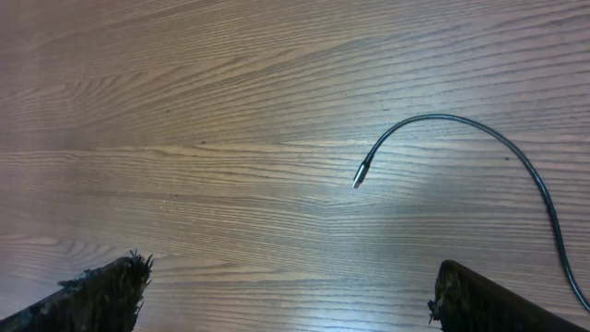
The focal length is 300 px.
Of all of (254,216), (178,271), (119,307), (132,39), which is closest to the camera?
(119,307)

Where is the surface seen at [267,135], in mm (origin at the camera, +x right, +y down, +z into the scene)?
(-32, -39, 392)

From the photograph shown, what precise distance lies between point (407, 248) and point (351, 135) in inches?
5.59

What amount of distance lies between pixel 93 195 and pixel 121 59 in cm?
23.5

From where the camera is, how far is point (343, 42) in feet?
1.177

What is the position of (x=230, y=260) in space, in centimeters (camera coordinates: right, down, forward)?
(-8.4, 13.1, 40.9)

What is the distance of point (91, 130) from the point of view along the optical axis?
513mm

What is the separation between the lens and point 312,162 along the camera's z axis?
370 millimetres

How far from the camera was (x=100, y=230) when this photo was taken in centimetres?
50.0

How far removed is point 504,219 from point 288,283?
9.92 inches

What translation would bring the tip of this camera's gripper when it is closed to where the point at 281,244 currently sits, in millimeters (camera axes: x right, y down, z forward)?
(-13, 68, 288)

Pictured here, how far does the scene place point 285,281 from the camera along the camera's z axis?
38.0 centimetres

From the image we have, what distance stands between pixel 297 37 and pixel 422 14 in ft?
0.483

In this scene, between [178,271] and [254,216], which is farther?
[178,271]

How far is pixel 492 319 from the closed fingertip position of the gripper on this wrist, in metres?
0.054

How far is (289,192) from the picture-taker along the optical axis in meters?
0.380

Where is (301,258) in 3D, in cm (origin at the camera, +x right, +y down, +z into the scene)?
(1.2, 11.7, 37.3)

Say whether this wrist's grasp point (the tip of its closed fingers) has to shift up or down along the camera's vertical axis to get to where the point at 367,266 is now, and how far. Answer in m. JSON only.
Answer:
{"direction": "down", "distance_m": 0.083}

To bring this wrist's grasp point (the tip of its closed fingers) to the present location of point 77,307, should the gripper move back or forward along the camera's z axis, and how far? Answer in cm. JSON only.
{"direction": "back", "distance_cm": 2.9}

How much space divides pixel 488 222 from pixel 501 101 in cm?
12.3

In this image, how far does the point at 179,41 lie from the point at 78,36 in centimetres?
23.1

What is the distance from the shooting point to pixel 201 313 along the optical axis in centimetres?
42.6

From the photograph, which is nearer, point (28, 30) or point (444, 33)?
point (444, 33)

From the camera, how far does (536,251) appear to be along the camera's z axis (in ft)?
0.943

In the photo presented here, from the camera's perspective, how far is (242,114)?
406mm

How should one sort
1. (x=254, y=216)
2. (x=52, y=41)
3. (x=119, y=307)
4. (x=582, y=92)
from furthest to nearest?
(x=52, y=41) → (x=254, y=216) → (x=582, y=92) → (x=119, y=307)
